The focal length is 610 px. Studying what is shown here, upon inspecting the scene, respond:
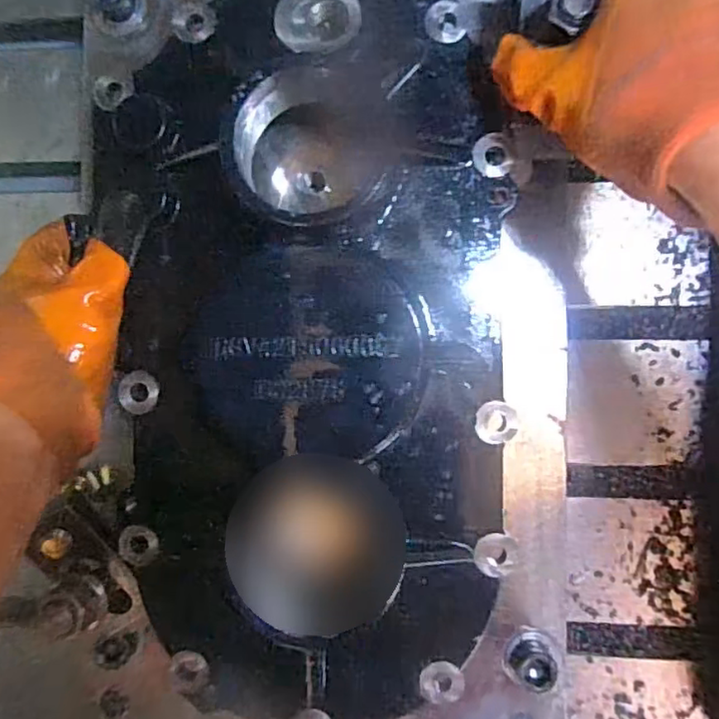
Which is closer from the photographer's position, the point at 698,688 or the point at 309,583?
the point at 309,583

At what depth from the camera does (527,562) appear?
37.4 cm

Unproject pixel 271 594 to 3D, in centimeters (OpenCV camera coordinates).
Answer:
(-5.0, 13.0, 34.1)

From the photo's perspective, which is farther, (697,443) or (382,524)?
(697,443)

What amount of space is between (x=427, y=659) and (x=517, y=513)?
9.7 cm

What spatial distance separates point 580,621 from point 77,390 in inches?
13.14

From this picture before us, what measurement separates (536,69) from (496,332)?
12.8cm

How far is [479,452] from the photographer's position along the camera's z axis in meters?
0.332

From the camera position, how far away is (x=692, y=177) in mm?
242

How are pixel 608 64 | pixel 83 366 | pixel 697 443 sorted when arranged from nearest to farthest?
pixel 608 64
pixel 83 366
pixel 697 443

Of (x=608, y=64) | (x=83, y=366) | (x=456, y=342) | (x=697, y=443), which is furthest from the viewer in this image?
(x=697, y=443)

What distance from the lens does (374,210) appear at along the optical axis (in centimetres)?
32.4

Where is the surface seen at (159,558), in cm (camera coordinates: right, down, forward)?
(-11.2, 11.0, 33.8)

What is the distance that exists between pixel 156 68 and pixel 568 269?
10.64 inches

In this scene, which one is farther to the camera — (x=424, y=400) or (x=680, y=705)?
(x=680, y=705)

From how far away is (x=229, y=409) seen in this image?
341mm

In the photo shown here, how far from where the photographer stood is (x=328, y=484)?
0.341 meters

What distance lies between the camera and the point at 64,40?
0.405m

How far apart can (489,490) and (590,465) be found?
0.108m

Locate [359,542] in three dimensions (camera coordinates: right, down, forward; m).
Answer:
(-0.001, 0.100, 0.340)

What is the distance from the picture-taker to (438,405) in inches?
13.03

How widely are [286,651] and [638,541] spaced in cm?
22.9

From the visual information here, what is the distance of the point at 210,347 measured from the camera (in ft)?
1.099
